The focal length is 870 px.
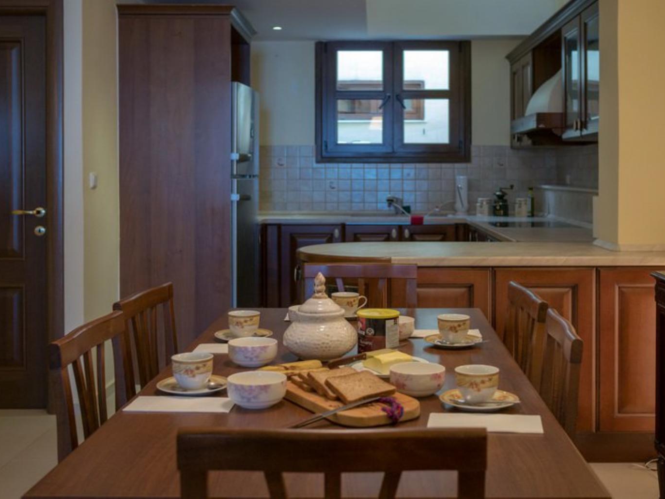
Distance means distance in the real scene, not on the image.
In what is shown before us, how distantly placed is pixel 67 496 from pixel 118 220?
4.08m

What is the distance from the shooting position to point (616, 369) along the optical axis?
11.8 feet

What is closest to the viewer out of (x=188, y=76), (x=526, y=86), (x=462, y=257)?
(x=462, y=257)

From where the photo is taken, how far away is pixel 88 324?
6.26 feet

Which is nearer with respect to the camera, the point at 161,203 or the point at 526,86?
the point at 161,203

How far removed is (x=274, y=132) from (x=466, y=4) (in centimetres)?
183

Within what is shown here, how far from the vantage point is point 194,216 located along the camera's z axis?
5.26 m

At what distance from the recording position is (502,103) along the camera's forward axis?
23.3 feet

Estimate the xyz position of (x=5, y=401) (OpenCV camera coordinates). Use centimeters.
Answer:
(-169, 78, 453)

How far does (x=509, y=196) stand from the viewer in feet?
23.5

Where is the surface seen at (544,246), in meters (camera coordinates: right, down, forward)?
(0.99, -0.01, 4.06)

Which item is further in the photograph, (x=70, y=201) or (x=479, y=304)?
(x=70, y=201)

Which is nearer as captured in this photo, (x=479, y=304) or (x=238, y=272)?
(x=479, y=304)

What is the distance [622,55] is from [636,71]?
95 mm

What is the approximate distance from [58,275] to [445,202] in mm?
3617

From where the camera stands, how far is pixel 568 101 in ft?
16.7

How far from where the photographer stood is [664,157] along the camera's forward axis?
12.4 feet

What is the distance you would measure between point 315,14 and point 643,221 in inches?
122

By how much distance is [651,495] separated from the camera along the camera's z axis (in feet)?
10.5

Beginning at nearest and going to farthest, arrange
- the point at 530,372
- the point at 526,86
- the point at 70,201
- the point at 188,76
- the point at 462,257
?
the point at 530,372, the point at 462,257, the point at 70,201, the point at 188,76, the point at 526,86

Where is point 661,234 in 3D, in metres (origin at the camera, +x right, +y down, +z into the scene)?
(1.44, -0.06, 3.79)

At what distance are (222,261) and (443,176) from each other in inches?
101

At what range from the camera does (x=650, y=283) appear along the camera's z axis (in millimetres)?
3559
